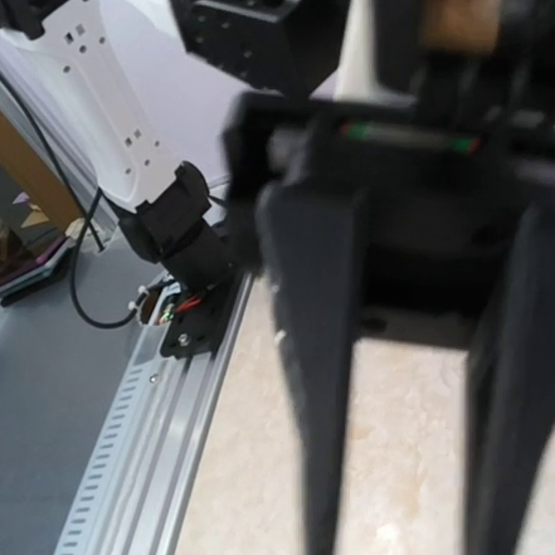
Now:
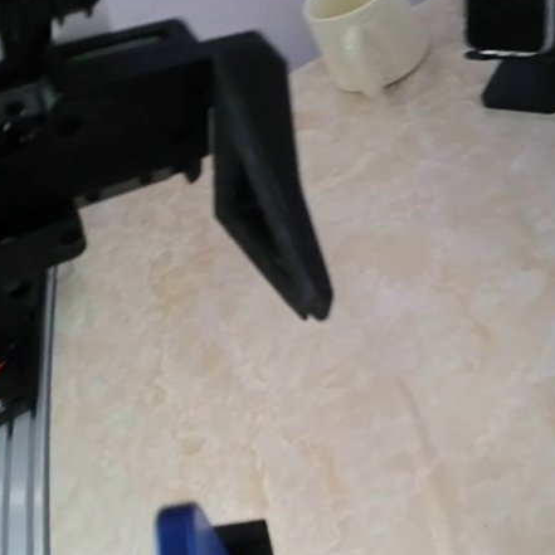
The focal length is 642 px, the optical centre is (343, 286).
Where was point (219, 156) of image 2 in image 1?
moved
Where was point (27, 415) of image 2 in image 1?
[207, 356]
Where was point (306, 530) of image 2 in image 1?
[450, 549]
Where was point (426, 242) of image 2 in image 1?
out of view
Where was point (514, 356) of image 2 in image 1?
out of view
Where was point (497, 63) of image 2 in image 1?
out of view
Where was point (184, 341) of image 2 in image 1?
hidden
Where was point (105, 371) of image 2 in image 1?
hidden
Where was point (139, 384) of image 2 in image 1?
hidden
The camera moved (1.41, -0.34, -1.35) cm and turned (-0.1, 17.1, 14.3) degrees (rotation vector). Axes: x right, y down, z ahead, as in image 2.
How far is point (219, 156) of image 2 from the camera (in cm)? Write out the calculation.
Match in image 1: it moved, so can't triangulate
Depth ~ 20.3 cm
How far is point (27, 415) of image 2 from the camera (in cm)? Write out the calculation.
Match in image 1: (207, 356)
Lens distortion: too large to triangulate
Depth ~ 53.9 cm
